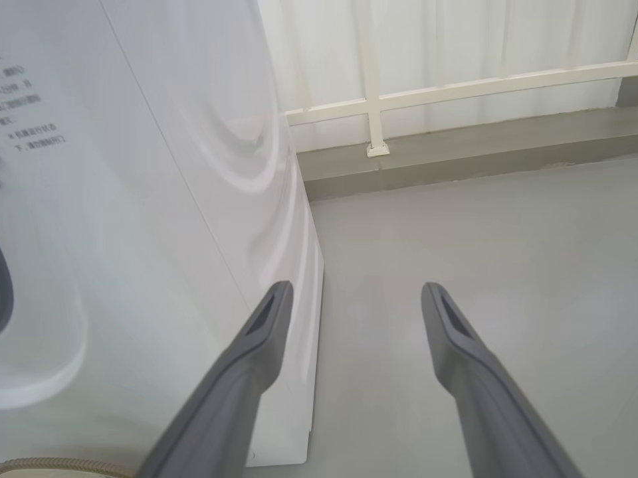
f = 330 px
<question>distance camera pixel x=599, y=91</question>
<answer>That's 0.907 m.</answer>
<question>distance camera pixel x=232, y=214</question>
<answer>That's 0.298 m.</answer>
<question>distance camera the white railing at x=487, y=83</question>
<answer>That's 0.836 m.</answer>
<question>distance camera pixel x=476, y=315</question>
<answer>That's 0.545 m.</answer>
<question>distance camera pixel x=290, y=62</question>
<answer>That's 0.862 m.</answer>
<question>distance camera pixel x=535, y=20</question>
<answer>That's 0.784 m.</answer>
